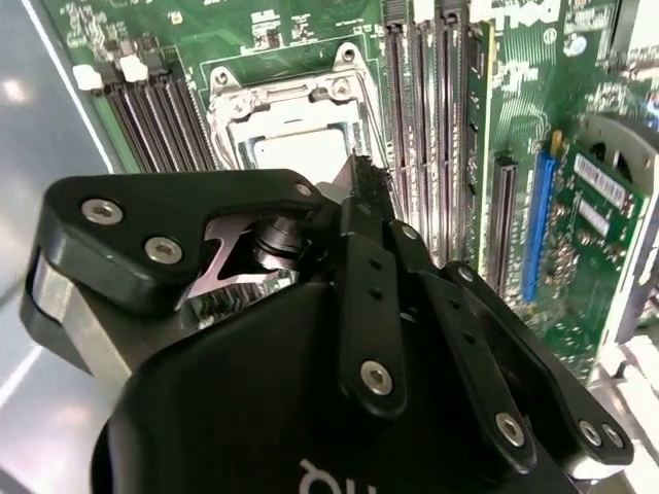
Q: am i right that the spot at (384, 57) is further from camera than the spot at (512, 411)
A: Yes.
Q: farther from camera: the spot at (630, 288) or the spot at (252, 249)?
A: I think the spot at (630, 288).
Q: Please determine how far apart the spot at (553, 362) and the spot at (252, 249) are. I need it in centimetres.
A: Straight line: 8.5 cm.
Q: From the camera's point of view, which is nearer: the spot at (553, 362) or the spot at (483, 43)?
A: The spot at (553, 362) is nearer.
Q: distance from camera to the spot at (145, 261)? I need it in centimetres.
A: Its depth is about 7.0 cm.
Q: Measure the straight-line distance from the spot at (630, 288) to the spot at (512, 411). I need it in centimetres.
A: About 10.8 cm, straight-line.
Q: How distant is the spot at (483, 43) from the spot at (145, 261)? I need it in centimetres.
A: I'd say 13.6 cm.
